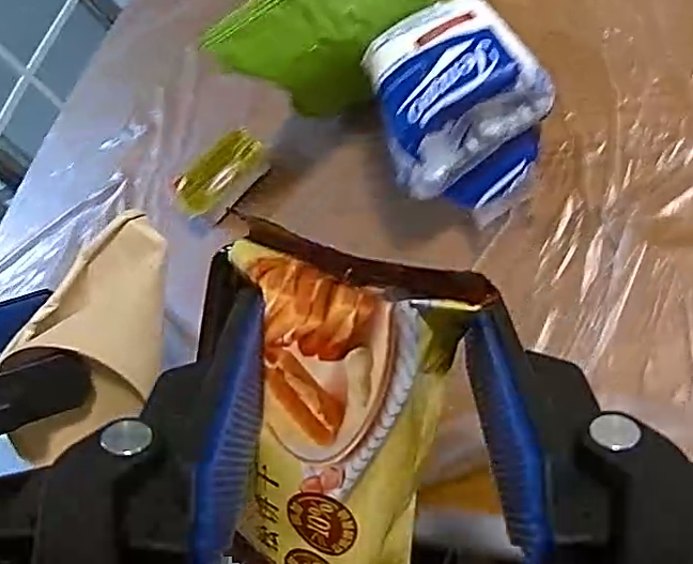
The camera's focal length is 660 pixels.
<question>Which object has the greater depth, the spot at pixel (13,10) or the yellow snack wrapper @ (340,431)?</question>
<answer>The spot at pixel (13,10)</answer>
<question>distance camera the spot at pixel (253,93)</question>
<answer>~35.6 cm</answer>
<question>What's the camera depth reading for the spot at pixel (489,60)?</question>
<answer>~20.9 cm</answer>
<question>Estimate the camera's range to the spot at pixel (236,60).</question>
<answer>~24.3 cm</answer>
<question>Compare the depth of the spot at pixel (678,69) and the spot at pixel (0,526); which is closer to the camera?</question>
<answer>The spot at pixel (0,526)</answer>
<question>Camera-to-spot at pixel (181,70) range?</question>
<answer>~41.5 cm</answer>
<question>Distance of the yellow snack wrapper @ (340,431) relative to the spot at pixel (181,70)?</question>
<answer>~36.6 cm</answer>
